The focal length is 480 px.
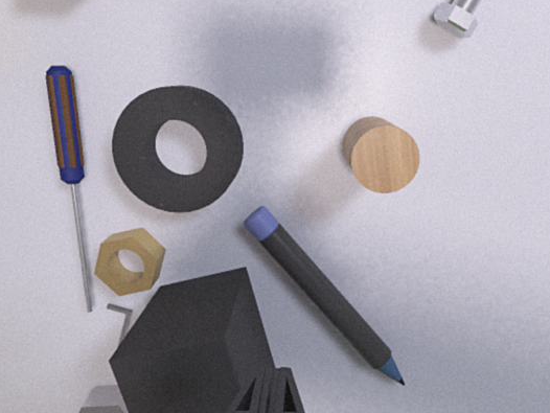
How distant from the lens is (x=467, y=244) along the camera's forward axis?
0.899ft

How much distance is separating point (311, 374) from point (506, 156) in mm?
174

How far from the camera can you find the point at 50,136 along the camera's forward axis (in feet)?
0.893

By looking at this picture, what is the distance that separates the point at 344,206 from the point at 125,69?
5.51 inches

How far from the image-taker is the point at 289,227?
27.8 centimetres

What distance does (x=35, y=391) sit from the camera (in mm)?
317

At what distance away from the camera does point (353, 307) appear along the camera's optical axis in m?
0.281

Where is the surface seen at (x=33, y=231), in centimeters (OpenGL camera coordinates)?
(-13.9, -1.4, -28.8)

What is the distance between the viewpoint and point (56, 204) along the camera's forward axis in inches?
11.12

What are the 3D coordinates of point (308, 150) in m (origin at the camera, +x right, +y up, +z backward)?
(0.019, 0.031, -0.265)

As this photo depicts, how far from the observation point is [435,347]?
292mm

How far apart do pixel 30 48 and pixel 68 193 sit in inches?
3.14

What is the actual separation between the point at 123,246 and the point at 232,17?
13.5cm

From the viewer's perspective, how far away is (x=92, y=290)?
0.296 meters
